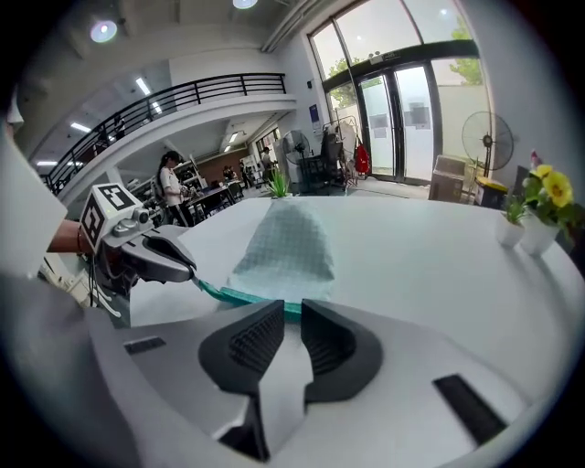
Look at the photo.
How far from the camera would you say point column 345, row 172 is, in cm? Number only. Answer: 270.1
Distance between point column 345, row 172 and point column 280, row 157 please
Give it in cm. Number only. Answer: 255.1
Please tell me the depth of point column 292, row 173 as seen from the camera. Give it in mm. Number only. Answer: 4345
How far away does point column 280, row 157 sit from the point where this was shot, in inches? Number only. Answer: 169.8
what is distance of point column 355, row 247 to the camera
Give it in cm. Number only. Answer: 21.0
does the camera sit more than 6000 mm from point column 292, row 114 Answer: No.
